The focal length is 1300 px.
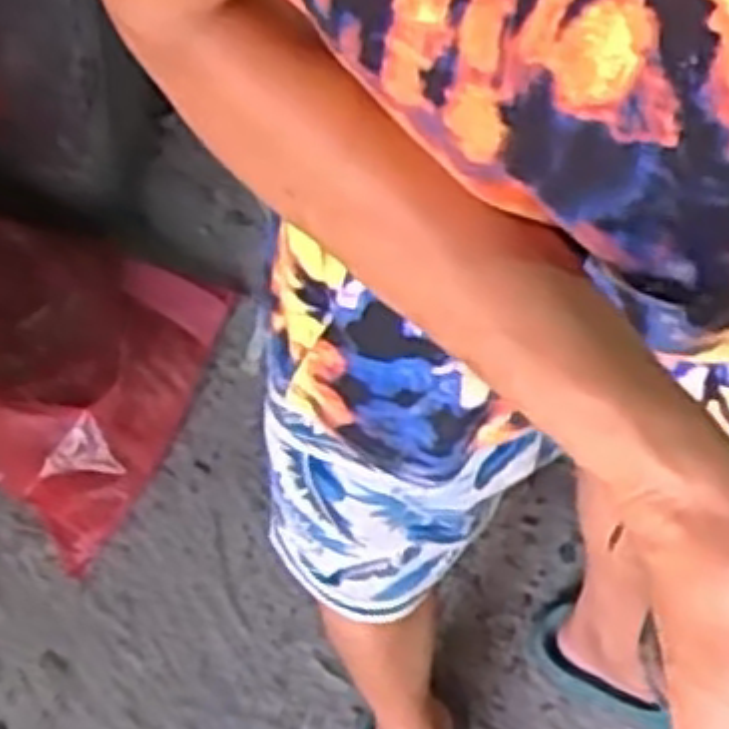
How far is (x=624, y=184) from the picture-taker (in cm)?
36.7

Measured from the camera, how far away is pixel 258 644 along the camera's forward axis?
50.20 inches

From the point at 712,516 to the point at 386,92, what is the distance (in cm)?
14.3

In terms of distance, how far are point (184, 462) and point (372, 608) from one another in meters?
0.548

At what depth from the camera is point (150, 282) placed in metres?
1.425

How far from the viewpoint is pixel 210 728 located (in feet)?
4.021

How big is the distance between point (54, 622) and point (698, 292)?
970 millimetres

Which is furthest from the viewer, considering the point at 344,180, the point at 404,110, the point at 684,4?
the point at 344,180

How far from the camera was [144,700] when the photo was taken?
123.5cm

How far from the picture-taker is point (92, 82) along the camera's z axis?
1.343m

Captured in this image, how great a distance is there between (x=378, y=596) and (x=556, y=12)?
58.0 centimetres

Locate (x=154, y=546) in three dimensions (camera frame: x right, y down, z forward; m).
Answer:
(-0.213, 0.184, 1.314)

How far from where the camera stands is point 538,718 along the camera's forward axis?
1.259 metres

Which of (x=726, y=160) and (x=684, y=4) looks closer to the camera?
(x=684, y=4)

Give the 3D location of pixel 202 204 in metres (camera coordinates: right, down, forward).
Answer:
(-0.195, -0.192, 1.547)

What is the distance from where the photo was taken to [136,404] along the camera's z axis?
1.362 meters

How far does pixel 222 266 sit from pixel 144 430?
0.841 feet

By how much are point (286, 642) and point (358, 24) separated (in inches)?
40.22

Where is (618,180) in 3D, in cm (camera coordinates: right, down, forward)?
(6.9, -5.1, 36.5)

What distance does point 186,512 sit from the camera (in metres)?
1.332

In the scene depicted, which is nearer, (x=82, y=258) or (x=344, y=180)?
(x=344, y=180)

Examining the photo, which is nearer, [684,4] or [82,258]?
[684,4]

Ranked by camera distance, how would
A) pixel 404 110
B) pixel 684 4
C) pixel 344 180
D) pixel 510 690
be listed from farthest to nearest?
pixel 510 690
pixel 344 180
pixel 404 110
pixel 684 4
